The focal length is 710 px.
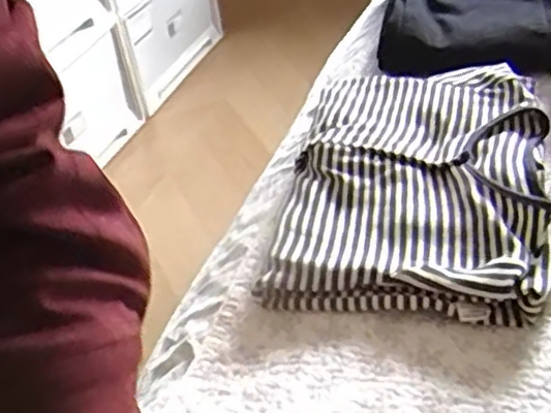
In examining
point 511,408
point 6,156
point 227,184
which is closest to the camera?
point 6,156

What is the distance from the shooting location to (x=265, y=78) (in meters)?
1.913

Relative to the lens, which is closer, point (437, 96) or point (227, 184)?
point (437, 96)

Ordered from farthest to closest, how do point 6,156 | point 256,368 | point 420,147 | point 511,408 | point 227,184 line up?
point 227,184 > point 420,147 > point 256,368 > point 511,408 > point 6,156

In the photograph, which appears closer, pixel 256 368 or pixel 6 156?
pixel 6 156

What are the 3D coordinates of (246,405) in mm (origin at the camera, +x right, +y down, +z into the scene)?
(-17, 129, 480)

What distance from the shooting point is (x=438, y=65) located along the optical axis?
0.704m

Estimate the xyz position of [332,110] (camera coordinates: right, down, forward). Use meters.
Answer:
(0.055, -0.091, 0.669)

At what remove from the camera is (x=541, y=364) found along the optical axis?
0.459 metres

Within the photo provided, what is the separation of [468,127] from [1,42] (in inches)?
16.92

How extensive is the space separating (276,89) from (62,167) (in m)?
1.546

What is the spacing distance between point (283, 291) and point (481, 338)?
146 millimetres

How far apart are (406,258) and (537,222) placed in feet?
0.328

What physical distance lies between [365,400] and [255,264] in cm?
15.9

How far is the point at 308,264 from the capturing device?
1.735ft

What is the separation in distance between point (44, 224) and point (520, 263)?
31.7cm

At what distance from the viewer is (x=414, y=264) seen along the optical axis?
0.510 metres

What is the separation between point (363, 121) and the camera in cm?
64.9

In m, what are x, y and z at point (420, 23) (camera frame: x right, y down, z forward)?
(0.160, -0.203, 0.755)

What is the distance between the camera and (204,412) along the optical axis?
486 mm

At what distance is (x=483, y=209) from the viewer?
1.725 feet

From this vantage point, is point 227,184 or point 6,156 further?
point 227,184

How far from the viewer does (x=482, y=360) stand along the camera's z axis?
468 millimetres
